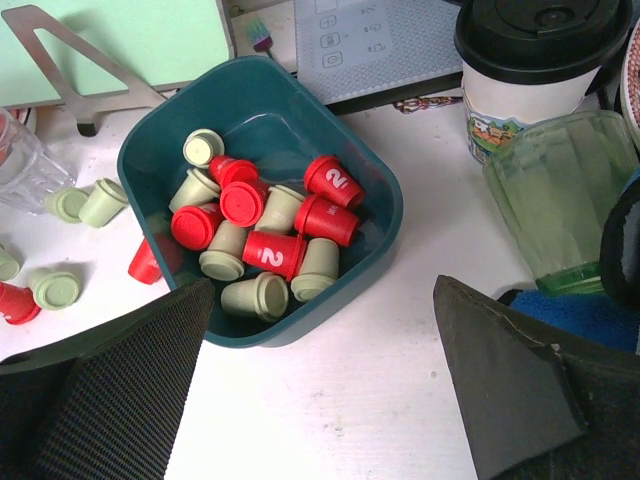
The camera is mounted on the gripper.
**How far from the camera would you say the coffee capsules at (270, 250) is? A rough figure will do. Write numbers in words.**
eleven inches

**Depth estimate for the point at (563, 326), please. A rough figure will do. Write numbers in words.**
nine inches

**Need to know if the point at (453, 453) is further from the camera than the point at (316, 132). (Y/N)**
N

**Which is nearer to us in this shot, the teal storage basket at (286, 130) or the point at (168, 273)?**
the point at (168, 273)

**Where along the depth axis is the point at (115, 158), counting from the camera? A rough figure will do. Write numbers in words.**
seventeen inches

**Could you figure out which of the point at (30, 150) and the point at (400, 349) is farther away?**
the point at (30, 150)

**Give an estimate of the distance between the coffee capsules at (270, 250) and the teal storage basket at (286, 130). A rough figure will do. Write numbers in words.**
six inches

